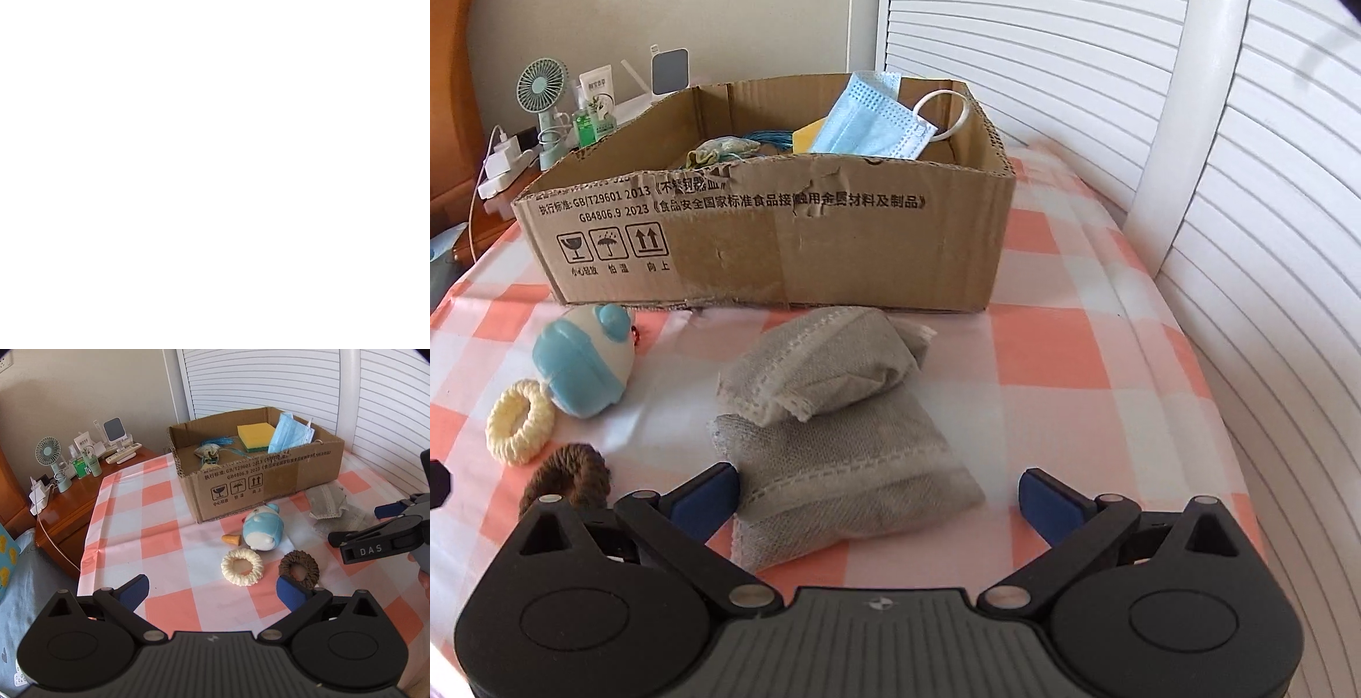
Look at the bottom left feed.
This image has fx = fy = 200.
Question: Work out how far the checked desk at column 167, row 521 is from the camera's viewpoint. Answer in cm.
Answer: 27.9

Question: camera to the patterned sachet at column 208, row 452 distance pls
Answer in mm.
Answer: 318

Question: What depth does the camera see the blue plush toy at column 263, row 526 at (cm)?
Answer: 19.4

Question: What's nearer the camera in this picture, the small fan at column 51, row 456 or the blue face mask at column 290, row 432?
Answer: blue face mask

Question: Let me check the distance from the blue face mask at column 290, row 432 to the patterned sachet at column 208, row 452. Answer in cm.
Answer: 13.7

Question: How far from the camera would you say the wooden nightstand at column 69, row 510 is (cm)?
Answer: 45.6

